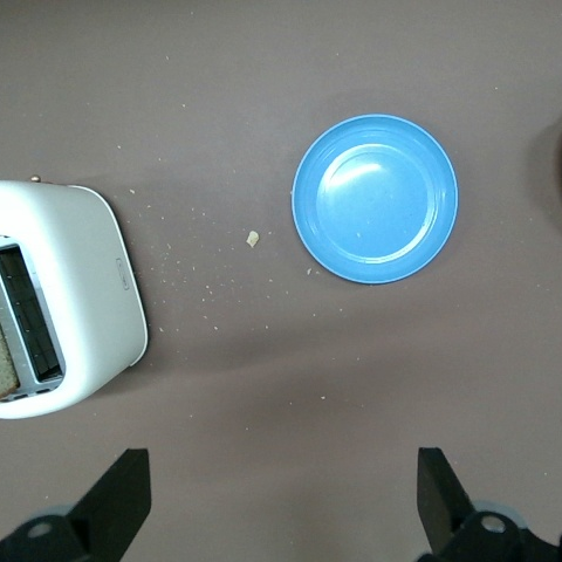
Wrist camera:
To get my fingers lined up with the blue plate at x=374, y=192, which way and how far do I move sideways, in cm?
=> right: 8.3
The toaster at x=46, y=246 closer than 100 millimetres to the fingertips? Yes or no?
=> No
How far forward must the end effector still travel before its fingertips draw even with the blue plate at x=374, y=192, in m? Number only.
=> 0.404
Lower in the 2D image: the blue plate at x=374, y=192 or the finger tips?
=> The finger tips
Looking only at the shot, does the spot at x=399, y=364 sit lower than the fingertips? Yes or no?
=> No
